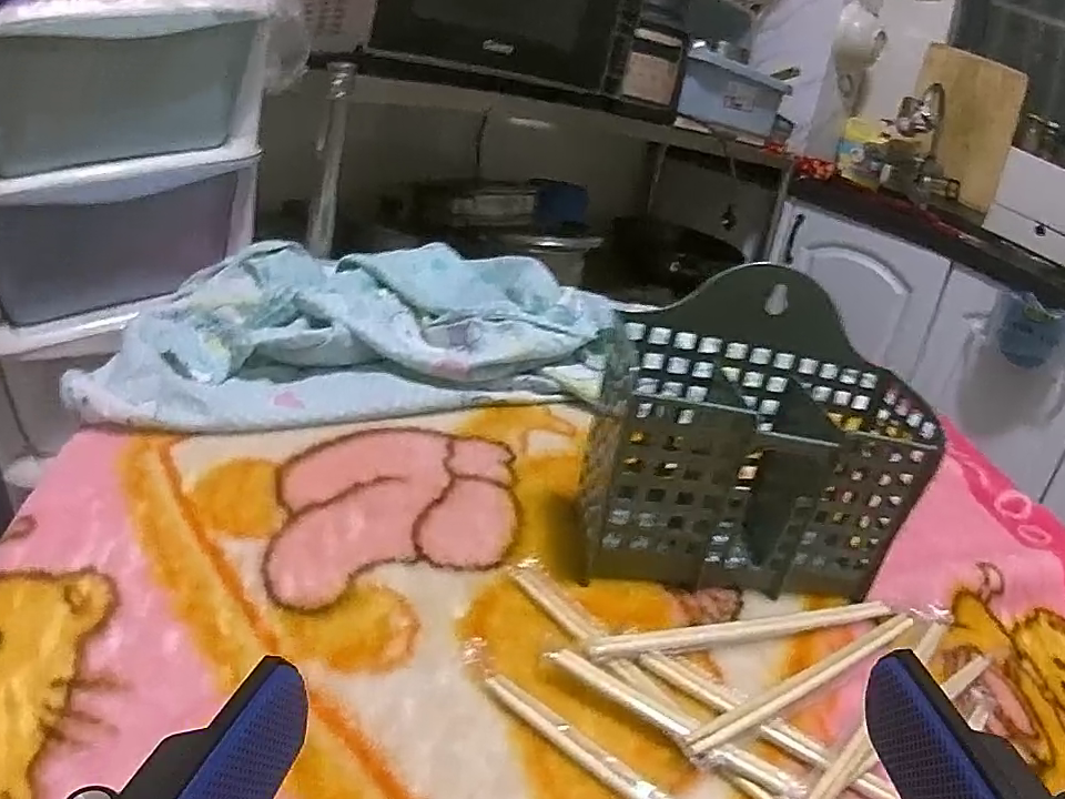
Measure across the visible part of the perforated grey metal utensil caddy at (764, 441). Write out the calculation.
Actual size ≈ 17.6 cm
Opposite edges: (750, 588), (782, 266)
Apparent size = √((782 − 750)² + (588 − 266)²) = 324 px
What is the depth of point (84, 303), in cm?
57.3
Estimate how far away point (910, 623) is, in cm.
36.2
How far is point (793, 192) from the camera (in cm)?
146.5
